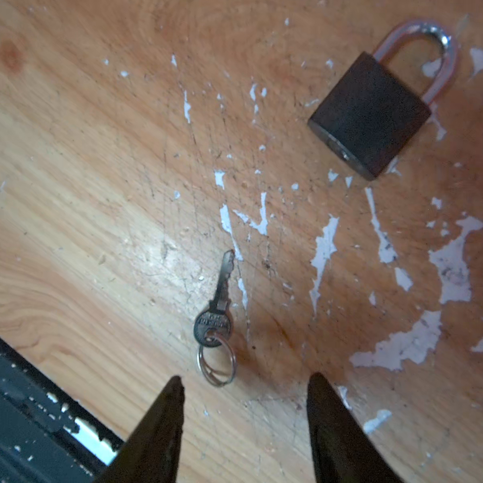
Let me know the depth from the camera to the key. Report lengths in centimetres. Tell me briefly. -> 11.7 cm from the camera.
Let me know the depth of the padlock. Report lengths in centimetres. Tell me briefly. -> 9.4 cm from the camera.
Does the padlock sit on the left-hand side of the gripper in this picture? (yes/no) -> No
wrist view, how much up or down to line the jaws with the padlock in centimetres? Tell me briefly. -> Looks like 8.0 cm up.
